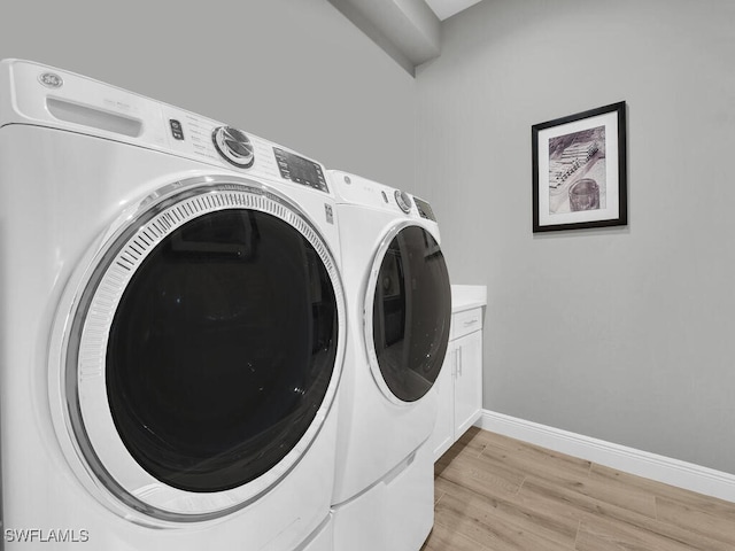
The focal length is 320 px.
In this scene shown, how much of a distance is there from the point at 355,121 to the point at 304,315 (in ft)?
5.36

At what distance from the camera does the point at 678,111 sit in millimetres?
1479

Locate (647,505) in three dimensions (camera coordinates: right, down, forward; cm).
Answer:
(118, 97, 135)

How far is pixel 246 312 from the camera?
53 cm

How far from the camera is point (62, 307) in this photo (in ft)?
1.16

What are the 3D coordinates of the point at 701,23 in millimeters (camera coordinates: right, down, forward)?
(1497, -1131, 1435)

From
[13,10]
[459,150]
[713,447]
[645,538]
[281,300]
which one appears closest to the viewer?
[281,300]

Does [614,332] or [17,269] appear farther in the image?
[614,332]

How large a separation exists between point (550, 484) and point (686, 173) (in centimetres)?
156

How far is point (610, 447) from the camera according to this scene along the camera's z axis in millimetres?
1627

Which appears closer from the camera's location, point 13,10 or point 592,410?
point 13,10

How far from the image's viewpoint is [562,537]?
118 centimetres

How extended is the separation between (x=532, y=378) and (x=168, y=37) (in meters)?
2.34

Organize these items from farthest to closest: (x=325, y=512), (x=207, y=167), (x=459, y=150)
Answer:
(x=459, y=150)
(x=325, y=512)
(x=207, y=167)

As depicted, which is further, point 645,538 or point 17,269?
point 645,538

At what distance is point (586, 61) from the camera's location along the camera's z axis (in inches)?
67.3

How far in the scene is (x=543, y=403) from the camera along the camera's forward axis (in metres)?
1.82

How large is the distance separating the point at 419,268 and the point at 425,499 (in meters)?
0.80

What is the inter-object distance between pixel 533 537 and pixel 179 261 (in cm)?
151

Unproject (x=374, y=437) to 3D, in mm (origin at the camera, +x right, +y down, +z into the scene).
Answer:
(19, 405, 798)

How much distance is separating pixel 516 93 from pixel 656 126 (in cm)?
74

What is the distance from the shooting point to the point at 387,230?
33.4 inches

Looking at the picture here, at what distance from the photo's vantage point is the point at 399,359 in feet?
2.87
